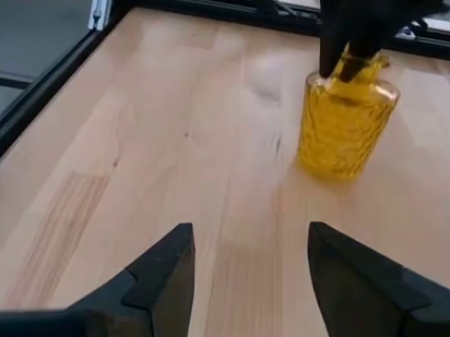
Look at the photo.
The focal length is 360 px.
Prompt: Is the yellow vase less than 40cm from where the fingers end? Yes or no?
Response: Yes.

